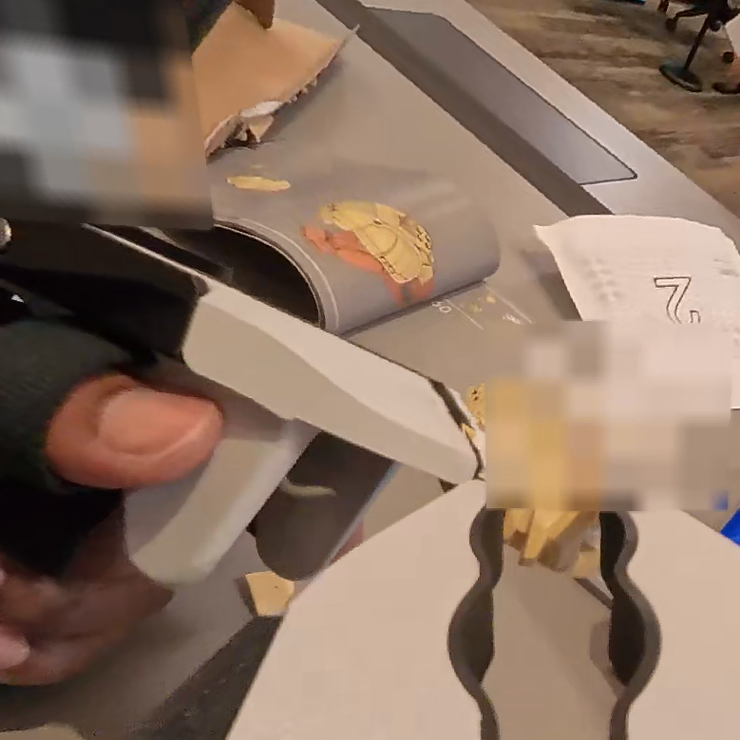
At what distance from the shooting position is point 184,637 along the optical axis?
0.816 feet

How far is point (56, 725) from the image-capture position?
0.727 ft

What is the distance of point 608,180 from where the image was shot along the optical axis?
617mm

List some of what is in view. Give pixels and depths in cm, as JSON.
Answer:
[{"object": "instruction booklet", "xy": [392, 247], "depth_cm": 38.6}]

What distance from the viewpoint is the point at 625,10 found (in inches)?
188.04

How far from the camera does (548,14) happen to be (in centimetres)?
416.5

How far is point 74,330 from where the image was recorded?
0.537 ft
